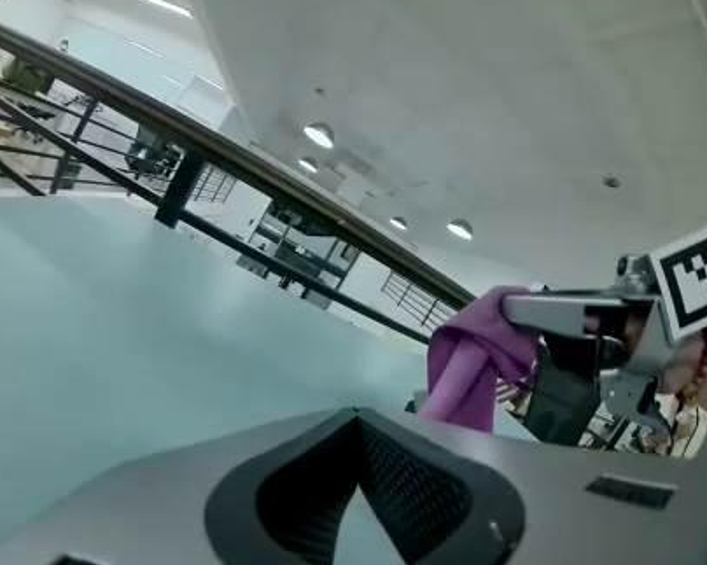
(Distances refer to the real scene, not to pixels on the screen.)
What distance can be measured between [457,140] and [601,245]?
2831 millimetres

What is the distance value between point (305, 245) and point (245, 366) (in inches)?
310.50

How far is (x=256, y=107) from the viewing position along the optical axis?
14.437ft

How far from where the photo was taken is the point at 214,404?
220 millimetres

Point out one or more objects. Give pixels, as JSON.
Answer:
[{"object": "cloth", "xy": [468, 357]}]

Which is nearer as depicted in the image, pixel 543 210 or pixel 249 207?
pixel 543 210

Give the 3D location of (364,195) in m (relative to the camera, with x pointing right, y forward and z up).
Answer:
(0.289, 6.614, 2.283)

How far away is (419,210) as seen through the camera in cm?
610.4

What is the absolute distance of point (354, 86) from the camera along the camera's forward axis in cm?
351.9

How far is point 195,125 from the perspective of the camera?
598mm

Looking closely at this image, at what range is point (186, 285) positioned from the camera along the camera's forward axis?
38.9 centimetres

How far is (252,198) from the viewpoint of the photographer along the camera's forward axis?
686.5cm

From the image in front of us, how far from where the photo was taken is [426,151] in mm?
4250

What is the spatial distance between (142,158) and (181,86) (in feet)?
7.057

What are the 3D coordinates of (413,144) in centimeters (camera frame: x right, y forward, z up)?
(105.9, 422.5, 244.4)

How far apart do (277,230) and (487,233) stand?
5722mm

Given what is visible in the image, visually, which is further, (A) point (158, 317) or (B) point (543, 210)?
(B) point (543, 210)

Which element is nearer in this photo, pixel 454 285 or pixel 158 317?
pixel 158 317
